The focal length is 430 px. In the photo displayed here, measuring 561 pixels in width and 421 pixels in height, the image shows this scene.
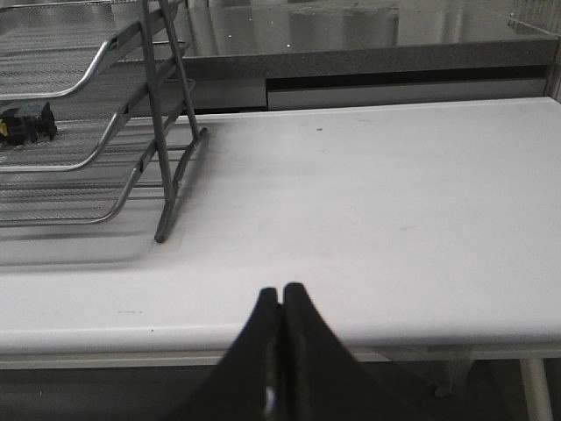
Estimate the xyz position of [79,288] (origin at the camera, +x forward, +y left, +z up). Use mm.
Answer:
(385, 176, -78)

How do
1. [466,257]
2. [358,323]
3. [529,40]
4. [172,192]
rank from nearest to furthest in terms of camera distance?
[358,323] < [466,257] < [172,192] < [529,40]

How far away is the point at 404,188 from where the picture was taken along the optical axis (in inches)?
19.59

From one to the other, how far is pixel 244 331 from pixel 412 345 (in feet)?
0.925

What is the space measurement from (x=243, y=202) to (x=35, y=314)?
22.8cm

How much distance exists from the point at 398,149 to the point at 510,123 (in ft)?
0.619

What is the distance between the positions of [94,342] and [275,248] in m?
0.173

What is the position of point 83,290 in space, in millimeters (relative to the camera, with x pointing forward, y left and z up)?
(382, 171, -79)

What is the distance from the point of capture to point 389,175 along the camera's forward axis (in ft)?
1.718

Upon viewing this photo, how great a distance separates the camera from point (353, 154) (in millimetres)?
578

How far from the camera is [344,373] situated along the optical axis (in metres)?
0.072

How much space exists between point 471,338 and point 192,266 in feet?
0.789

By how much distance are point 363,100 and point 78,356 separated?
0.566 meters

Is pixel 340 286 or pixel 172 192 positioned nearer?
pixel 340 286

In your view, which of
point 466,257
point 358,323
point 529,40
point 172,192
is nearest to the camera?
point 358,323

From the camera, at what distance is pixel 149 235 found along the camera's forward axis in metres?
0.448

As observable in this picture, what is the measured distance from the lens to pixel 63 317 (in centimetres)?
35.6

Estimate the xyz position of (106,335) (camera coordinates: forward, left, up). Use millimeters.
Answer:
(341, 134, -106)

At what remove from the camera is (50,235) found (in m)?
0.457

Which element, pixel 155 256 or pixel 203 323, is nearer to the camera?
pixel 203 323

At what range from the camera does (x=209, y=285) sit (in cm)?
37.8

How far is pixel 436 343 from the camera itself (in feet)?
1.086

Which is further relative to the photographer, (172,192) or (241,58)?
(241,58)
